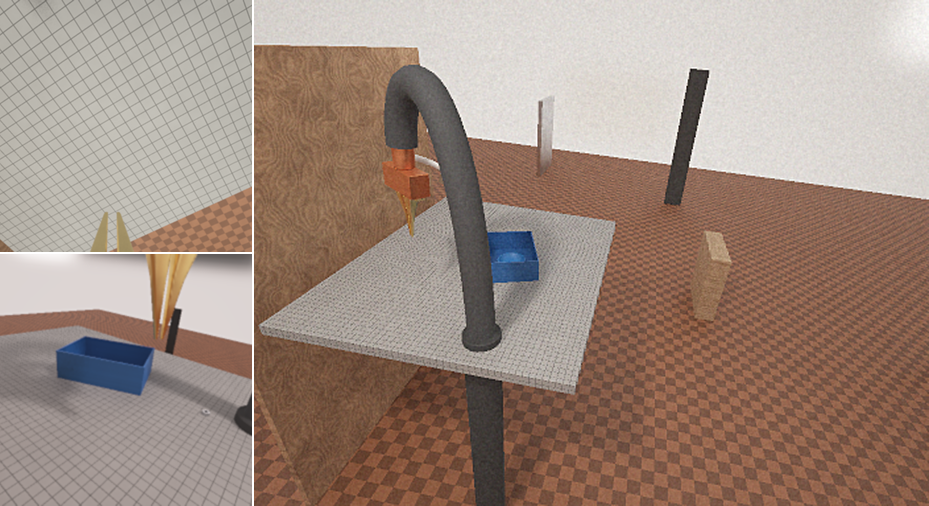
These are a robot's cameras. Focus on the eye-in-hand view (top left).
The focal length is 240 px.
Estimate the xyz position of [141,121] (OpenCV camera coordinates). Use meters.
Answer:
(0.020, -0.006, 0.304)

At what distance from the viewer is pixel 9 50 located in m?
0.261

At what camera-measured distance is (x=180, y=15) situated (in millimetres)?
257

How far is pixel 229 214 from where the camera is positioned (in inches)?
54.28

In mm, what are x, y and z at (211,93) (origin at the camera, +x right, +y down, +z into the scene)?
(104, -40, 294)

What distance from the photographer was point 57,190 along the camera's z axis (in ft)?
1.115

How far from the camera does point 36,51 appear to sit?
0.862ft

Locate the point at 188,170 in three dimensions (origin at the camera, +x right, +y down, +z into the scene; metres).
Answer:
(0.088, 0.062, 0.337)

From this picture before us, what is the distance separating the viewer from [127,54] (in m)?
0.270

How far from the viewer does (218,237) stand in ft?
4.759

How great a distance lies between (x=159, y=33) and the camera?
26.3 centimetres

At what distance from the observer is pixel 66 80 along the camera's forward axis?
27.7cm
